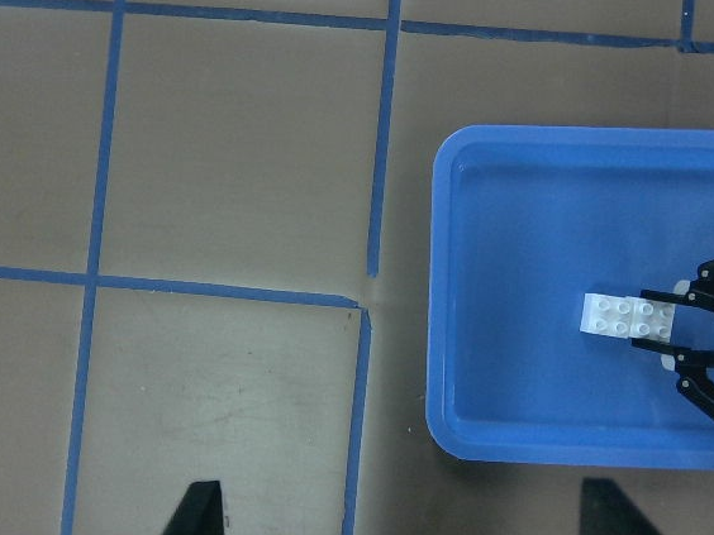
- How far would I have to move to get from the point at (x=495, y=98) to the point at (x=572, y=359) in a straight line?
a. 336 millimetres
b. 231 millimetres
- b
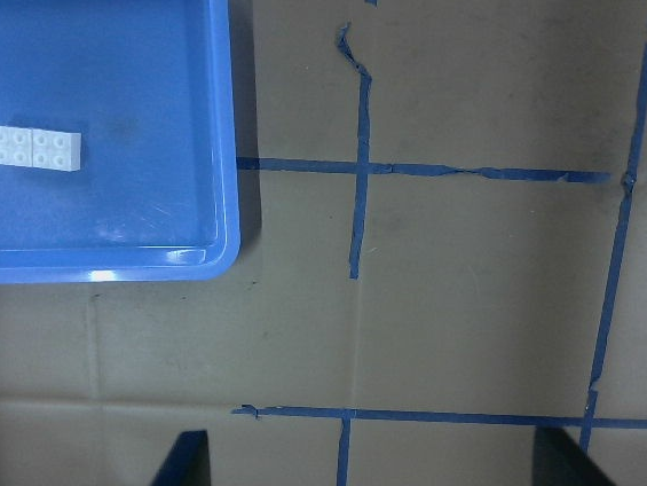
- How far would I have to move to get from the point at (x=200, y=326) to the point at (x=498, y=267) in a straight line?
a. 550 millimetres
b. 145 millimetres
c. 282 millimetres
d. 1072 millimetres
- c
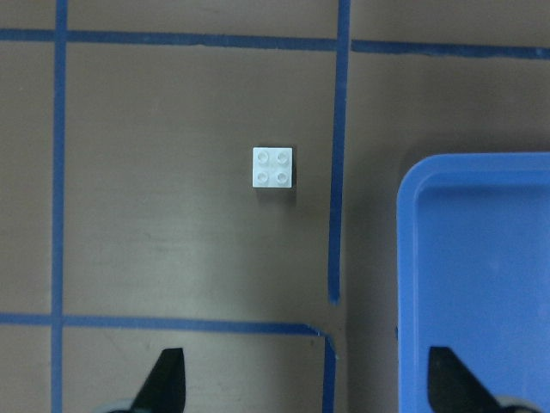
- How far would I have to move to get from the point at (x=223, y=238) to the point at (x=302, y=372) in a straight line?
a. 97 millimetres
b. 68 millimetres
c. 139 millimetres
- c
